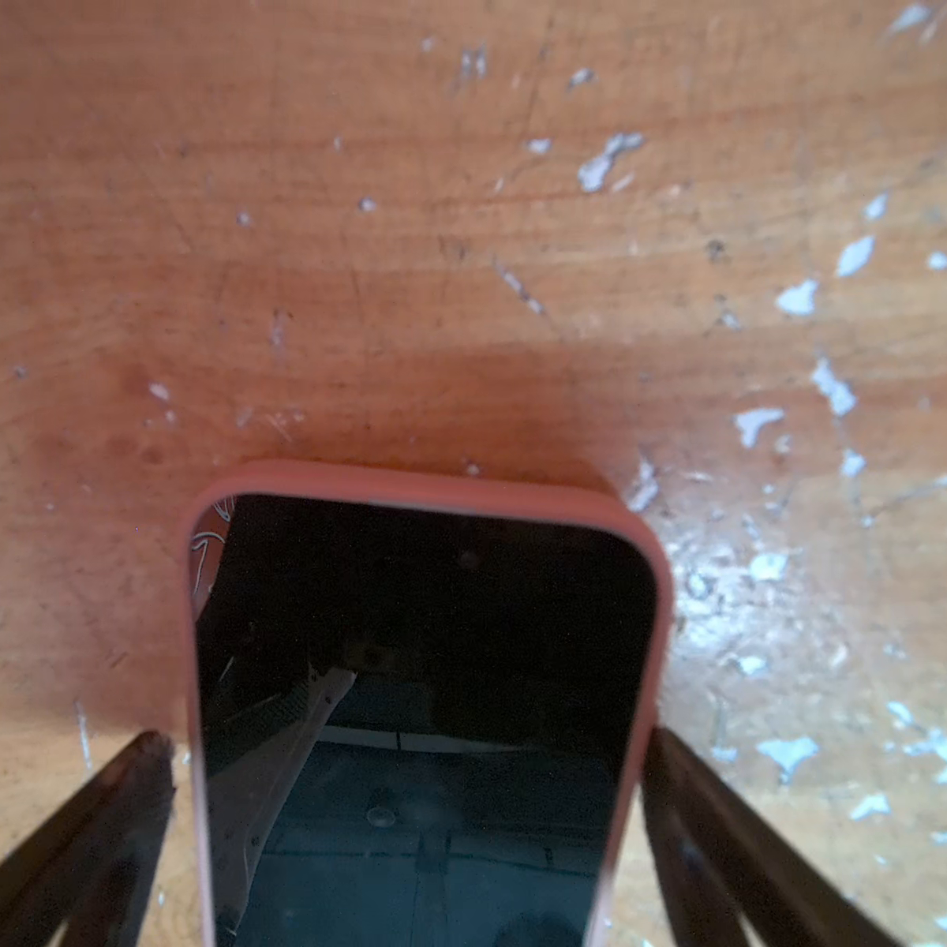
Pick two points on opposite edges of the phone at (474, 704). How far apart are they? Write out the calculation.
Physical size ≈ 7.6 cm
Edge pixels: (193, 704), (654, 704)
Apparent size = 654 − 193 = 461 px
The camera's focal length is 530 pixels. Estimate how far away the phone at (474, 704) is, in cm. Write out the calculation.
Depth = focal length × physical size / apparent size = 530 × 7.6 / 461 = 8.7 cm
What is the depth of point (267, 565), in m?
0.08
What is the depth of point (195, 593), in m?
0.09
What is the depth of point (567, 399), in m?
0.08
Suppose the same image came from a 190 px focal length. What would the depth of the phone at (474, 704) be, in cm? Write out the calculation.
Depth = focal length × physical size / apparent size = 190 × 7.6 / 461 = 3.1 cm
